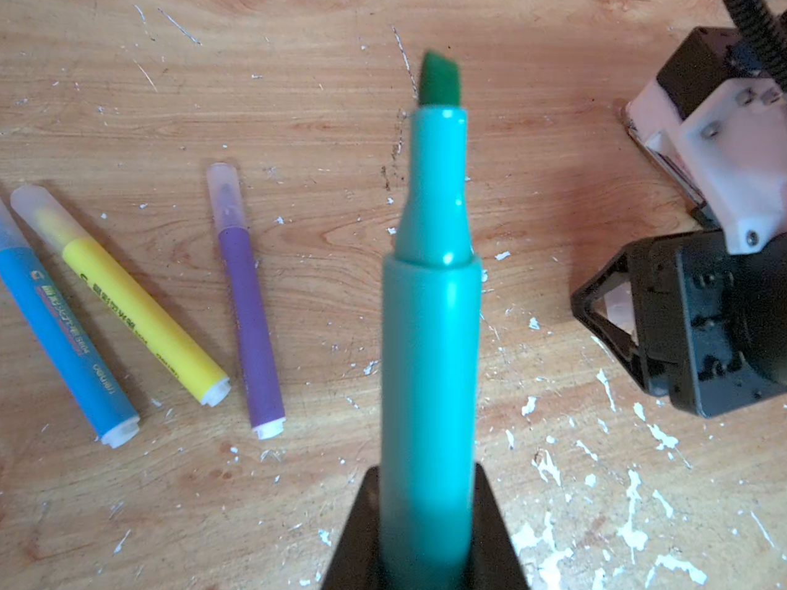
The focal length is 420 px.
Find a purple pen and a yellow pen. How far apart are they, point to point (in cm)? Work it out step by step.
Purple pen: at (248, 305), depth ≈ 20.8 cm
Yellow pen: at (133, 305), depth ≈ 19.5 cm
Difference in the image plane ≈ 4.9 cm
Depth difference = 20.8 - 19.5 = 1.3 cm
Distance = √(difference in the image plane² + depth difference²) = √(4.9² + 1.3²) = 5.1 cm
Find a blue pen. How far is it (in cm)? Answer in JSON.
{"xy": [53, 318], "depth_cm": 18.7}
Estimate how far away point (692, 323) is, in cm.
16.2
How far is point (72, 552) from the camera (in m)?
0.174
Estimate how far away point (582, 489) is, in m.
0.230
